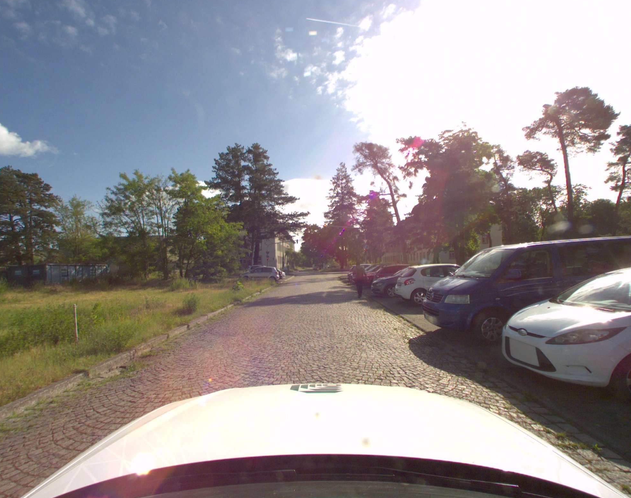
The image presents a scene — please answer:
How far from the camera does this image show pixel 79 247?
51491 mm

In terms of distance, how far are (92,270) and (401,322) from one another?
87.3 ft

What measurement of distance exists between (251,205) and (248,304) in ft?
121

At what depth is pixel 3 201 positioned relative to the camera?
166 feet

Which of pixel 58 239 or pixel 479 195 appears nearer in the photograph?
pixel 479 195

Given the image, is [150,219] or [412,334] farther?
[150,219]

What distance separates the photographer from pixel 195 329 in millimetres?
8195

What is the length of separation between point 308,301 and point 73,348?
346 inches

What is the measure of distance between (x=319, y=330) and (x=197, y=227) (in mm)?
21405

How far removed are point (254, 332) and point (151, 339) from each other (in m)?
2.18

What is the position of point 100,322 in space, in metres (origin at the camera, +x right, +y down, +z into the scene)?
(-4.92, 1.67, 6.96)

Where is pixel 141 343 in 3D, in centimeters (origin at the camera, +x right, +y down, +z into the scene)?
(-349, 188, 610)

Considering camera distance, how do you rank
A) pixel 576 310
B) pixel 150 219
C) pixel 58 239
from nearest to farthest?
pixel 576 310 → pixel 150 219 → pixel 58 239

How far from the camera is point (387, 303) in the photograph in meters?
12.1

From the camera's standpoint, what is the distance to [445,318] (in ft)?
20.1

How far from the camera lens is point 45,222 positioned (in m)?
50.2

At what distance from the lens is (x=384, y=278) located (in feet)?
46.9

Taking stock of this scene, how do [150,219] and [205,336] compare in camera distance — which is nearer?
[205,336]

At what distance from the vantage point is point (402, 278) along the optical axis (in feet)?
39.2

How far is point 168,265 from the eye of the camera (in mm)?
28146

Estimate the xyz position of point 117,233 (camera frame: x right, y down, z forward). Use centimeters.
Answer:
(-1633, -125, 2553)

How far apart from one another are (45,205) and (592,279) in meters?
66.9

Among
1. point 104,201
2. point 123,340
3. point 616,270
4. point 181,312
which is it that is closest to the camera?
point 616,270
